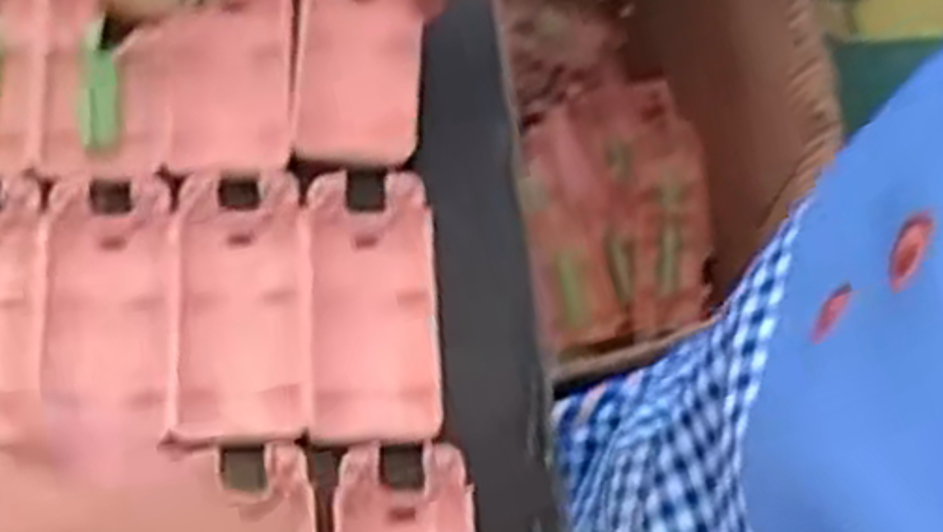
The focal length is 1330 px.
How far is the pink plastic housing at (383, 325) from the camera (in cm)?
45.5
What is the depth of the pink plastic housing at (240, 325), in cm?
44.9
